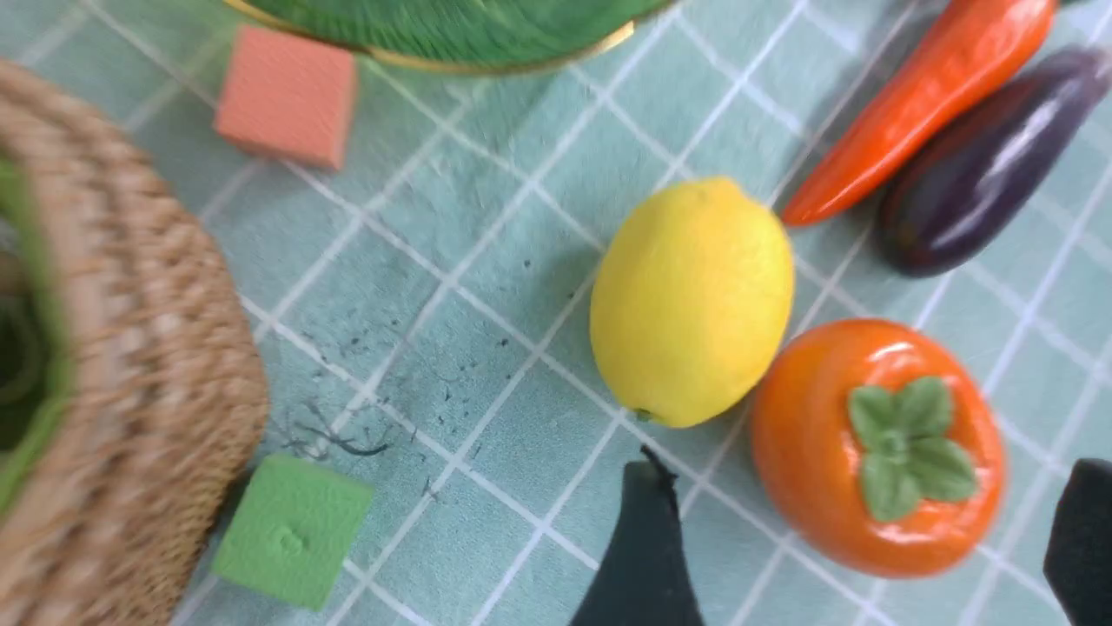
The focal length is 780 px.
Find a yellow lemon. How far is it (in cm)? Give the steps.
Position in the image: (691, 301)
Edge pixels: (622, 405), (757, 202)
Apparent size = √((757 - 622)² + (405 - 202)²) = 244 px
Physical size ≈ 7.9 cm
Depth = focal length × physical size / apparent size = 780 × 7.9 / 244 = 25.3 cm
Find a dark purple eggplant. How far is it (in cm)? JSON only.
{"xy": [991, 166], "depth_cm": 30.1}
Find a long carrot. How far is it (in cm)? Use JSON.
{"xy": [920, 104], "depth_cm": 31.5}
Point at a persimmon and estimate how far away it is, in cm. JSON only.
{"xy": [817, 469], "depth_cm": 24.8}
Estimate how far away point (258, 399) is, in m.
0.234
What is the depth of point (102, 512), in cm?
14.3
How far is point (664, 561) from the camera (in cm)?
8.6
